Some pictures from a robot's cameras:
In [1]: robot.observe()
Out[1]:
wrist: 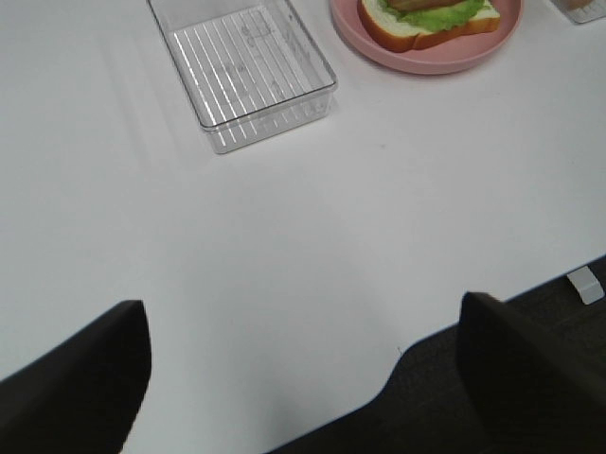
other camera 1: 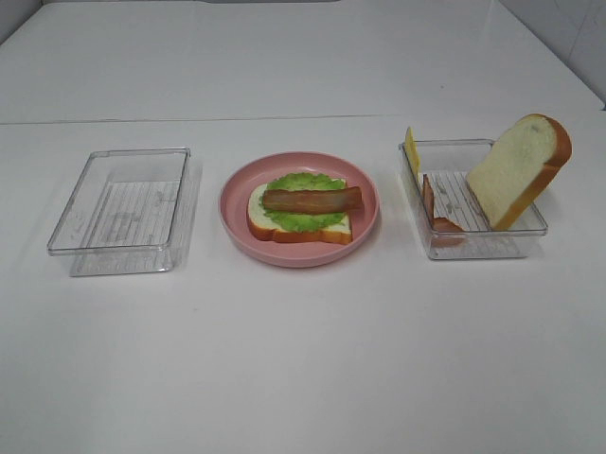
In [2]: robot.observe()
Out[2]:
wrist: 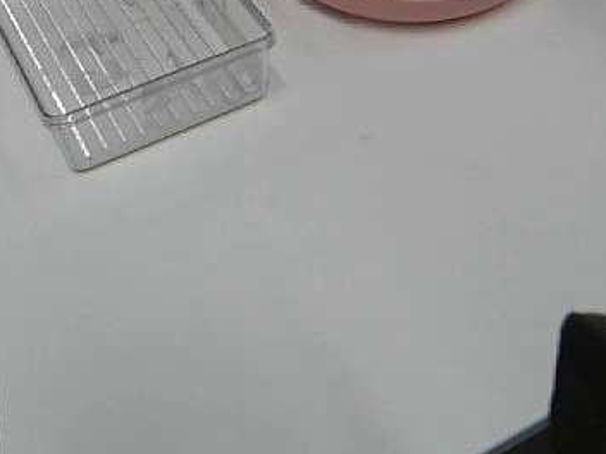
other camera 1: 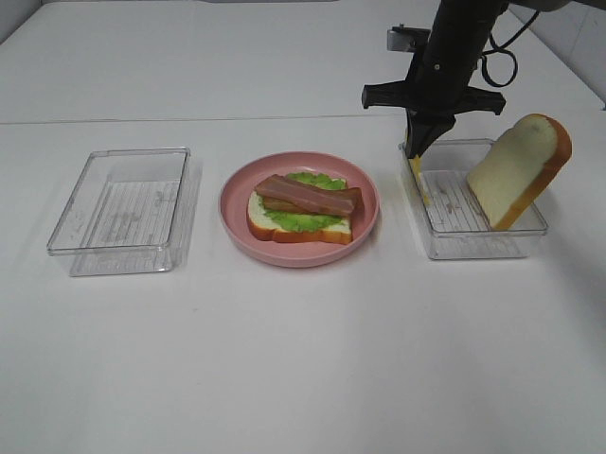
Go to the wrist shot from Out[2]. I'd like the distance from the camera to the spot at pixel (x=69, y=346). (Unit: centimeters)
The spot at pixel (x=69, y=346) is at a depth of 39.9 cm.
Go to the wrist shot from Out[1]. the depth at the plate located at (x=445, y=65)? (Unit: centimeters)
Along the camera's viewing axis, the plate located at (x=445, y=65) is 47.3 cm out.
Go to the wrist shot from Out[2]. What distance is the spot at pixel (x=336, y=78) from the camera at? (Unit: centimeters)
The spot at pixel (x=336, y=78) sits 50.4 cm from the camera.
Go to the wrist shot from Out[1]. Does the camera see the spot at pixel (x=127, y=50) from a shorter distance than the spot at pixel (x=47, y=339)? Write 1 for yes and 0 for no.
0
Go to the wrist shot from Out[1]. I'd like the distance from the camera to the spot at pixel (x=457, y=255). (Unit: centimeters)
The photo places the spot at pixel (x=457, y=255) at a depth of 40.4 cm.
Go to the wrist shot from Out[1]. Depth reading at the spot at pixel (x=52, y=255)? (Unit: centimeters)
The range from the camera to the spot at pixel (x=52, y=255) is 40.3 cm.
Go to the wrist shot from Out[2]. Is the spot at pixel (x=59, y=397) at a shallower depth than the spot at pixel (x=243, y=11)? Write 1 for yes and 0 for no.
1
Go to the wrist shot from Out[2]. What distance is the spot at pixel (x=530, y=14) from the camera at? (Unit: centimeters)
Measured from the camera, the spot at pixel (x=530, y=14) is 53.8 cm away.
